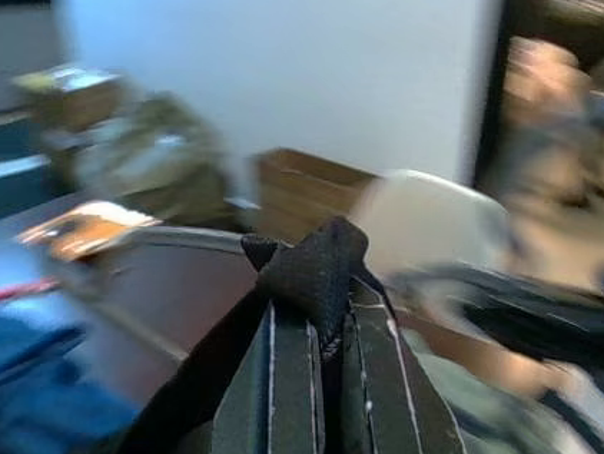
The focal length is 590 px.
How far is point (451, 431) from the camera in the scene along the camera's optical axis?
0.07 m

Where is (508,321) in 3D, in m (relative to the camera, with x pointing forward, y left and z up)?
(0.209, -0.073, -0.033)

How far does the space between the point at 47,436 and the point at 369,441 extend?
0.36m

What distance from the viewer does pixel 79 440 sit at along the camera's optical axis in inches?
14.24

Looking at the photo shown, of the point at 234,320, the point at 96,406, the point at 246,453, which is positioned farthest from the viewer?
the point at 96,406

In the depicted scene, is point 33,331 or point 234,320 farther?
point 33,331

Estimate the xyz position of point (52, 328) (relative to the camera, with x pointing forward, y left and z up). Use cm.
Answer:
(48.3, 21.1, -8.6)

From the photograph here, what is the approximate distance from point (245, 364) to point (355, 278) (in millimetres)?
27

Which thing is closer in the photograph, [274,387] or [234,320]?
[274,387]

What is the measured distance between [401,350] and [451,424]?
0.041ft

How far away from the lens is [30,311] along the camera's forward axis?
1.945 ft

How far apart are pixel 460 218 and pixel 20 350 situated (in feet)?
2.02

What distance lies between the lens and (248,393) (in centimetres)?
7.3

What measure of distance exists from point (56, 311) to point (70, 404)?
0.755 feet

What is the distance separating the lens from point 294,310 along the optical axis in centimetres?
8.8

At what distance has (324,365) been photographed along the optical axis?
3.27 inches

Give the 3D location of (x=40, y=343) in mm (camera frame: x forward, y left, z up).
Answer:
(463, 213, -94)

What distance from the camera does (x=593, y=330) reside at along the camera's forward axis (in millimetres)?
199

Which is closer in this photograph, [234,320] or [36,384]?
[234,320]

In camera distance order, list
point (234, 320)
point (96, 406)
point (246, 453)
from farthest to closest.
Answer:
point (96, 406)
point (234, 320)
point (246, 453)

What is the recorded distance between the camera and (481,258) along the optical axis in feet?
2.68

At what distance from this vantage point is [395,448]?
6.9 centimetres

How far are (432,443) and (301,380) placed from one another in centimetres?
1.8
